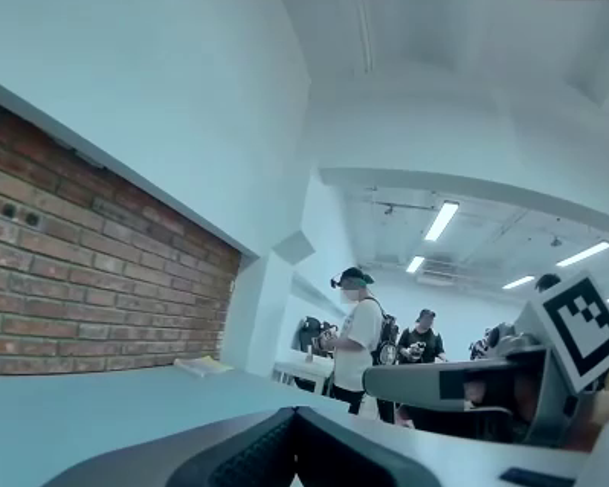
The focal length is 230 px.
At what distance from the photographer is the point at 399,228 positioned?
168.91 inches

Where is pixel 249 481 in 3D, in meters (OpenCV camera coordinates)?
(-0.019, 0.084, 0.053)

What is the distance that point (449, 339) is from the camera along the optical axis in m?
4.877

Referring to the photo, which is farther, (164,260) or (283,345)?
(283,345)

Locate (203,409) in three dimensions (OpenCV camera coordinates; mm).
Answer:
(-315, 507, 554)

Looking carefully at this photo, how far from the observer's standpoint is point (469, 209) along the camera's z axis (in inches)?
130.43

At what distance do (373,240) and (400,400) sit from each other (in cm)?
504.0

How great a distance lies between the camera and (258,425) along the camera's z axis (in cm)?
7.6

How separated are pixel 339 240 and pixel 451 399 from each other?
352.4 centimetres

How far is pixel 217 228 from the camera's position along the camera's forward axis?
3.295ft

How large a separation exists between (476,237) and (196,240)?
15.951 ft

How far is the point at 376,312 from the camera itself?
1.555 m

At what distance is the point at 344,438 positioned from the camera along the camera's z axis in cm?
6.5

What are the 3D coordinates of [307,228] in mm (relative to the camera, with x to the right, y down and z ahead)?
(20, -98, 1480)

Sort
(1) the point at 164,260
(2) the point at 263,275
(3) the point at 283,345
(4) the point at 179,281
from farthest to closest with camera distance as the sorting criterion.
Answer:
(3) the point at 283,345
(2) the point at 263,275
(4) the point at 179,281
(1) the point at 164,260

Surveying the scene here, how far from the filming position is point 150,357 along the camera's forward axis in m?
0.760

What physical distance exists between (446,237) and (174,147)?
4818mm

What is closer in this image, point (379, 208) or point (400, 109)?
point (400, 109)

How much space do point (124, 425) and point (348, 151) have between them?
5.887ft

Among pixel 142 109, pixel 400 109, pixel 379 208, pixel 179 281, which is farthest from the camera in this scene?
pixel 379 208

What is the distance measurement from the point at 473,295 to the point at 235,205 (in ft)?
20.812

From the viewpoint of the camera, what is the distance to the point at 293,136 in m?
1.670

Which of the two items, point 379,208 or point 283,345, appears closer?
point 283,345
